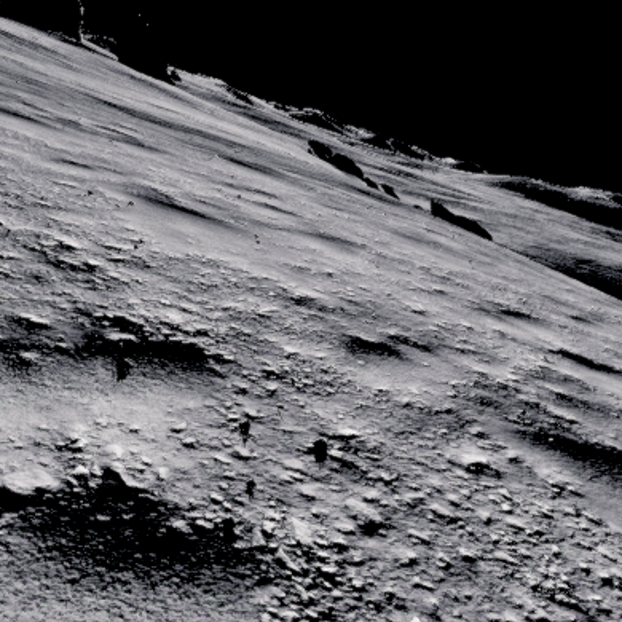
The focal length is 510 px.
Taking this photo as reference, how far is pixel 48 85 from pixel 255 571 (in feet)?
51.0

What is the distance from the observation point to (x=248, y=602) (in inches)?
44.7

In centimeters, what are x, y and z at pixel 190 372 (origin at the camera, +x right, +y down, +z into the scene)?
(-50, 27, 212)

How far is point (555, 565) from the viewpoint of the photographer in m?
1.60

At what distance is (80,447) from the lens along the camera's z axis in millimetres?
1488

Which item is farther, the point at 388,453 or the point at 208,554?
the point at 388,453

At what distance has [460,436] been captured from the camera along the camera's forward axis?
2.29 m

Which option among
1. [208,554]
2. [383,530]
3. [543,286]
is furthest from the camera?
[543,286]

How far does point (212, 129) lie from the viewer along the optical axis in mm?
17593

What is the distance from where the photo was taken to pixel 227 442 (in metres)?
1.72

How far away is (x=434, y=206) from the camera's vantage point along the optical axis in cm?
1931

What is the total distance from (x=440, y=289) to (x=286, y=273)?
193 centimetres

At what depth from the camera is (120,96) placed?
19.1m

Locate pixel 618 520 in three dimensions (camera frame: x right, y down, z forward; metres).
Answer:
(1.26, 0.86, 1.99)

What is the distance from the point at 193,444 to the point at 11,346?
0.83 m

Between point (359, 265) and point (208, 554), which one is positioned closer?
point (208, 554)

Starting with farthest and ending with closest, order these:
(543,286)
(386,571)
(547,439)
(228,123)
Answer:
1. (228,123)
2. (543,286)
3. (547,439)
4. (386,571)

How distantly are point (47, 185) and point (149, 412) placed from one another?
3.31 meters

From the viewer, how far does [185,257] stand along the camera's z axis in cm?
362

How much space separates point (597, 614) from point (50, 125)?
835 cm

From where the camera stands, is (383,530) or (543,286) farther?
(543,286)

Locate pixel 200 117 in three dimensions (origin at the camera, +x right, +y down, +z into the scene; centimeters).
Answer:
(-465, -789, 2289)

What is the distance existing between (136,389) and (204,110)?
3022 centimetres
